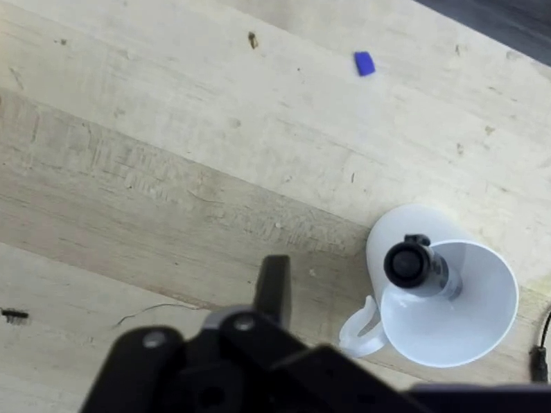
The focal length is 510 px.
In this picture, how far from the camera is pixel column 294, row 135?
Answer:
Maybe 31 cm.
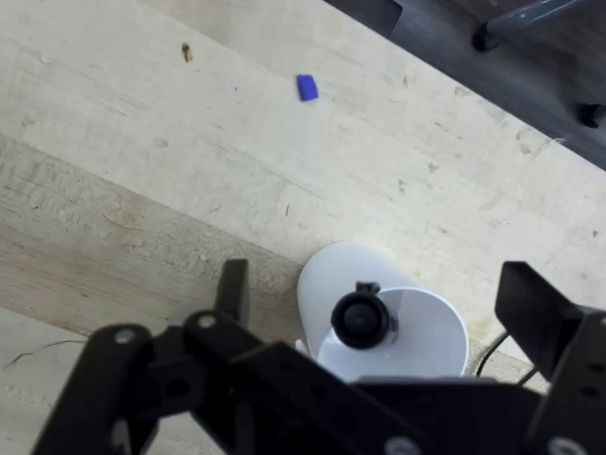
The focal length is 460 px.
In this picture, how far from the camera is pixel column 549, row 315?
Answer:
Maybe 13 cm.
